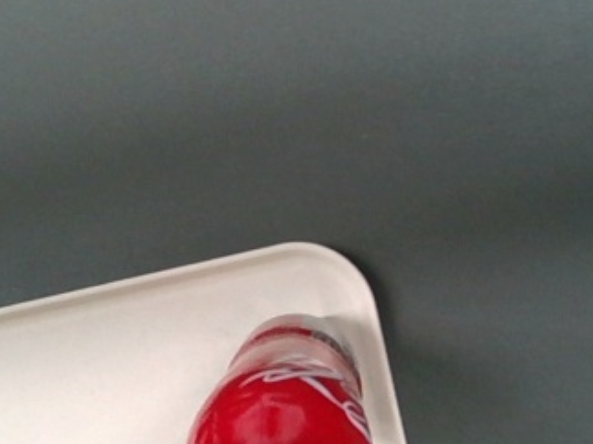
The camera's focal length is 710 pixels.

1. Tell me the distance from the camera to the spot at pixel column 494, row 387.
About 0.302 meters.
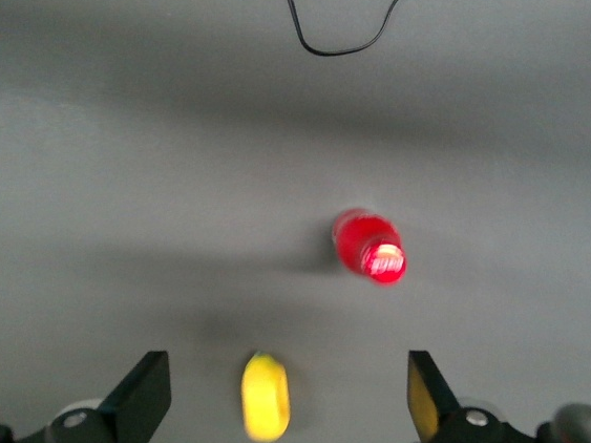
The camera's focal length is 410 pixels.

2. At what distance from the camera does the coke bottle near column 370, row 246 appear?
About 0.258 meters.
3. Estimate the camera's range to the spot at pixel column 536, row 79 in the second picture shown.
About 0.405 meters.
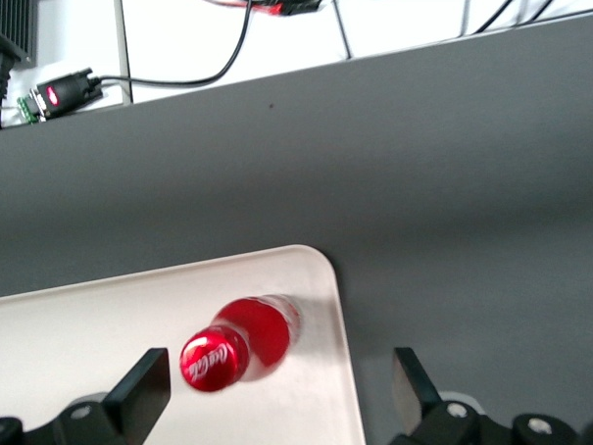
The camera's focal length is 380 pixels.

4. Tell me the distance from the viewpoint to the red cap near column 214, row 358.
About 0.162 meters.
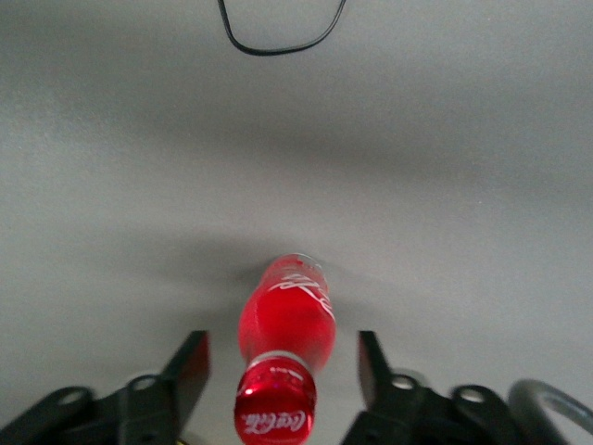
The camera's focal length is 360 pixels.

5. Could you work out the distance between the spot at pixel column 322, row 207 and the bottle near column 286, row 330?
About 0.153 meters.
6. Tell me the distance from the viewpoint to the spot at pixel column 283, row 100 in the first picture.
About 0.328 meters.
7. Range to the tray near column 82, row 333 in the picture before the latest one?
About 0.346 meters.
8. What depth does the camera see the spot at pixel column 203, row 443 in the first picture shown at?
About 0.158 meters.
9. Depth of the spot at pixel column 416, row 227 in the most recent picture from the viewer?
About 0.287 meters.
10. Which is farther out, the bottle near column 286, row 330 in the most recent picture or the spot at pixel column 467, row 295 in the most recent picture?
The spot at pixel column 467, row 295 in the most recent picture.
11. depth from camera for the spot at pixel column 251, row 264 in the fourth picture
About 0.289 meters.
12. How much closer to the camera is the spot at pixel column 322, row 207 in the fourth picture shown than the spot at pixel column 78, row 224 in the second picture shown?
0.147 meters.
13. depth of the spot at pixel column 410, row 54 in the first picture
About 0.326 meters.
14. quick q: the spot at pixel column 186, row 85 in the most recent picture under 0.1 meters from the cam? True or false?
False.
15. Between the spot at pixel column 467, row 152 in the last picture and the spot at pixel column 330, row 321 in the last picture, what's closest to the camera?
The spot at pixel column 330, row 321 in the last picture.
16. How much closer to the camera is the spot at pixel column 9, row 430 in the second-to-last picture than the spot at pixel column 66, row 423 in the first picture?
0.222 meters.
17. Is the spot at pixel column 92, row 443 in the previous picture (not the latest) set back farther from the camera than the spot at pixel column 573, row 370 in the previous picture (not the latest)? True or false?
False.
